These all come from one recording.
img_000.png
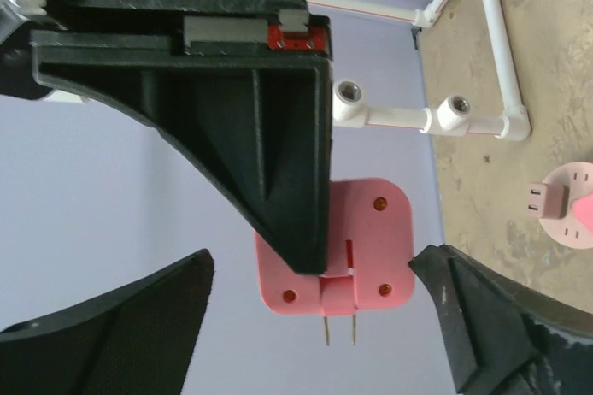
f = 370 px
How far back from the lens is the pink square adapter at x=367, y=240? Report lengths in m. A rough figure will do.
0.15 metres
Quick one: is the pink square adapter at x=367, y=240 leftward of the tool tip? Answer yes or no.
No
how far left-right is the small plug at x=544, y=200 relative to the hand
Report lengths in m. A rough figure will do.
0.23 metres to the right
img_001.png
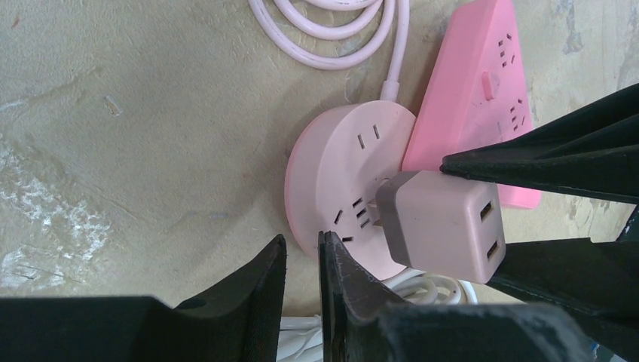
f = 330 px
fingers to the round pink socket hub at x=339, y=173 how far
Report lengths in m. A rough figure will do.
0.03 metres
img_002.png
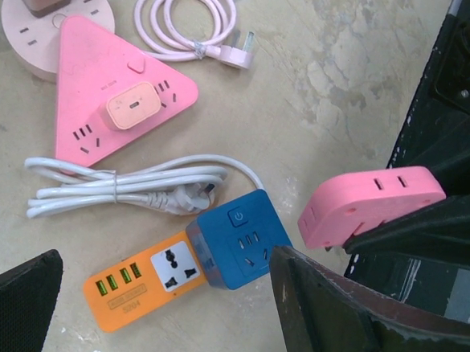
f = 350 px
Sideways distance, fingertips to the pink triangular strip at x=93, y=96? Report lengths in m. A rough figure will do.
0.07 metres to the left
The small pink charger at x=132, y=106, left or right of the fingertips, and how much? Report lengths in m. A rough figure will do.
0.04 metres to the left
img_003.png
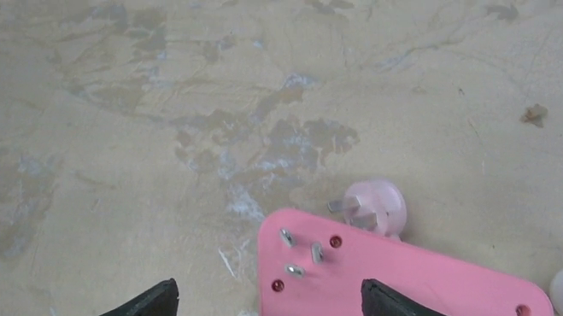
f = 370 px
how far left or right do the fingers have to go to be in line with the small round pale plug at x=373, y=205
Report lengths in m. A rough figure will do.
0.06 metres to the right
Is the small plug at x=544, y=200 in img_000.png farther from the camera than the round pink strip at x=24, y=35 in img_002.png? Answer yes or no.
Yes
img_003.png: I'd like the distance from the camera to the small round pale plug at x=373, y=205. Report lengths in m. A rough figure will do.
0.23 metres
